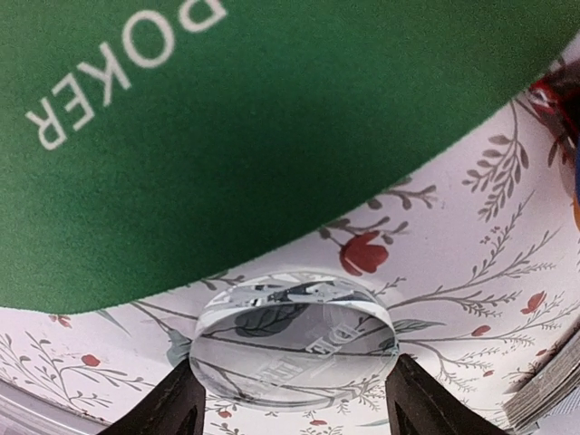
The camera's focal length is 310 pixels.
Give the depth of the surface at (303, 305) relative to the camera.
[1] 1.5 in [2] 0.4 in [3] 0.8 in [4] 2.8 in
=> 4
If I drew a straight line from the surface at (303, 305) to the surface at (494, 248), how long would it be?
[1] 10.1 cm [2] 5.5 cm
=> 2
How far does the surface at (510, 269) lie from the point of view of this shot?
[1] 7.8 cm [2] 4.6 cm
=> 1
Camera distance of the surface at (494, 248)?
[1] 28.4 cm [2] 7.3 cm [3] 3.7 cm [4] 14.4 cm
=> 2
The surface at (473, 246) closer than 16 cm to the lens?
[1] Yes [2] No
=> 1
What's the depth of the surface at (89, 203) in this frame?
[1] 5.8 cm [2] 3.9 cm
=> 1
